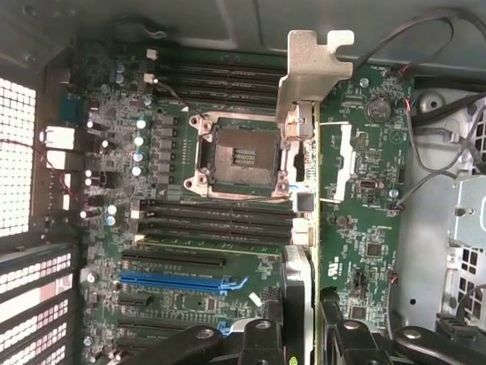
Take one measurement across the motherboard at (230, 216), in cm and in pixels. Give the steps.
Physical size ≈ 28.4 cm
Edge pixels: (82, 209), (398, 224)
Size in pixels = √((398 - 82)² + (224 - 209)²) = 316 px
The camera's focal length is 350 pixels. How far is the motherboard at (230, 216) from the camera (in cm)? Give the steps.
Depth = focal length · physical size / size in pixels = 350 · 28.4 / 316 = 31.5 cm
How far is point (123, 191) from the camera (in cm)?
31.2
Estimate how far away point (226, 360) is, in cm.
9.5
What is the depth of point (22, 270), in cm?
24.6
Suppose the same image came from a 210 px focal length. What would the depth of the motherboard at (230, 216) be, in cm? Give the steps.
Depth = focal length · physical size / size in pixels = 210 · 28.4 / 316 = 18.9 cm
